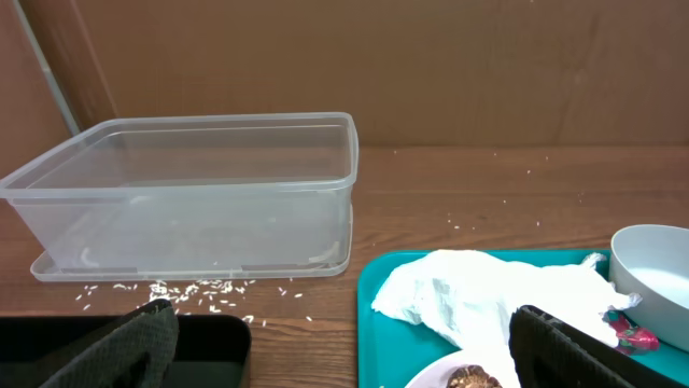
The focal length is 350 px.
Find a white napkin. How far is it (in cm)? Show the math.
Position in the image: (458, 291)
Endpoints: (375, 299), (640, 299)
Apparent size = 640 - 375 = 265 px
Physical size ≈ 20.2 cm
Depth = focal length * physical size / apparent size = 350 * 20.2 / 265 = 26.7 cm
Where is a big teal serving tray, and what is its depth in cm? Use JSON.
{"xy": [401, 346], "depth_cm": 26.8}
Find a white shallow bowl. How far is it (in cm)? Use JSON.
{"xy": [649, 260], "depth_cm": 32.1}
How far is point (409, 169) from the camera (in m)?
0.533
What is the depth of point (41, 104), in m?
0.583
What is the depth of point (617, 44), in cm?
51.2
